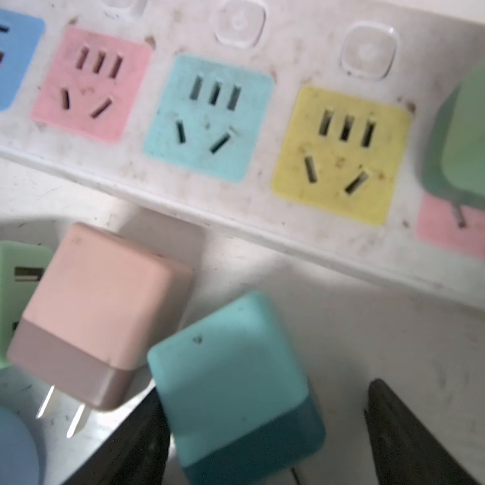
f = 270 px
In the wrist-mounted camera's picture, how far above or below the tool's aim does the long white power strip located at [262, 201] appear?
61 mm up
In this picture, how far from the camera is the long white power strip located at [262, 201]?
about 79 mm
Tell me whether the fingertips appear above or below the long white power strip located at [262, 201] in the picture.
below
